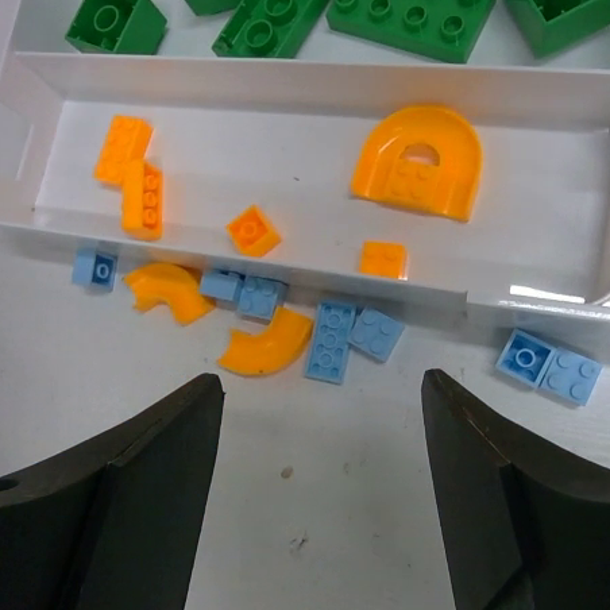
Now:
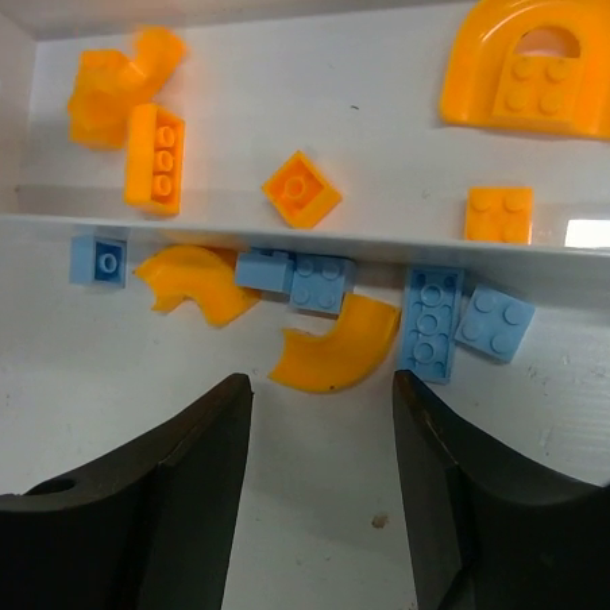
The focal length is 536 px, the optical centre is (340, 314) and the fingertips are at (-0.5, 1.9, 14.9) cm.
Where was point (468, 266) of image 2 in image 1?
[359, 293]
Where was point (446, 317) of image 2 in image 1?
[343, 328]
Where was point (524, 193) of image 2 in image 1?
[399, 247]
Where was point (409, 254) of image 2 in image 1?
[322, 281]
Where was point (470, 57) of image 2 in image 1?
[373, 156]
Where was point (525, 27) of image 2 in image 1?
[408, 142]
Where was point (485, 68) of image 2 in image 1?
[381, 164]
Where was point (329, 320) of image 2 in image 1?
[263, 325]
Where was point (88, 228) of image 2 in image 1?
[92, 243]
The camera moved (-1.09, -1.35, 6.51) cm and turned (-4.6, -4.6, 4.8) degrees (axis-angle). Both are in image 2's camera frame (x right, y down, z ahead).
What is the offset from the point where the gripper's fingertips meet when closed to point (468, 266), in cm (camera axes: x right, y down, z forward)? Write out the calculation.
In image 1: (359, 293)
Lens distortion: small
Without the rotation = (359, 293) rotated by (4.6, 4.6, -4.8) degrees = (399, 246)
Disparity in x = 399 − 468 = -69 px
Pixels from centre = 399 − 340 = 59 px
Depth = (focal length × move right − pixels from centre × move ahead) / disparity = (536 × (-1.09) − 59 × 6.51) / (-69) = (-584.24 − 384.09) / (-69) = -968.33 / (-69) = 14.0 cm
Right of the camera = (x − centre x) × depth / focal length = (468 − 340) × 14.0 / 536 = 3.3 cm
Down from the camera = (y − centre y) × depth / focal length = (266 − 314) × 14.0 / 536 = -1.3 cm
Offset = (right, down, depth) − fingertips = (3.3, -1.3, 14.0) − (-0.5, 1.9, 14.9) = (3.8, -3.2, -0.9) cm
Between the fingers? no
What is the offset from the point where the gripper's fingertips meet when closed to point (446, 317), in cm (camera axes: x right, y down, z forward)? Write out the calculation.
In image 1: (343, 328)
Lens distortion: small
Without the rotation = (343, 328) rotated by (4.6, 4.6, -4.8) degrees = (386, 283)
Disparity in x = 386 − 446 = -60 px
Pixels from centre = 386 − 340 = 46 px
Depth = (focal length × move right − pixels from centre × move ahead) / disparity = (536 × (-1.09) − 46 × 6.51) / (-60) = (-584.24 − 299.46) / (-60) = -883.7 / (-60) = 14.7 cm
Right of the camera = (x − centre x) × depth / focal length = (446 − 340) × 14.7 / 536 = 2.9 cm
Down from the camera = (y − centre y) × depth / focal length = (317 − 314) × 14.7 / 536 = 0.1 cm
Offset = (right, down, depth) − fingertips = (2.9, 0.1, 14.7) − (-0.5, 1.9, 14.9) = (3.4, -1.8, -0.2) cm
Between the fingers? maybe
